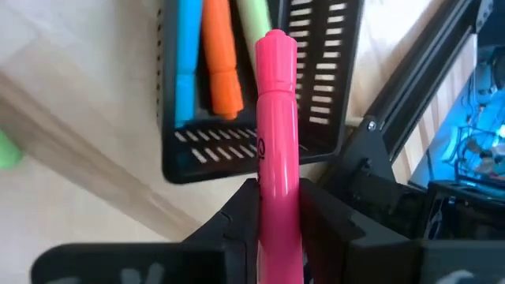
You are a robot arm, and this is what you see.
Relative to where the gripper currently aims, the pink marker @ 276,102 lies 0.002 meters left and 0.036 meters up.
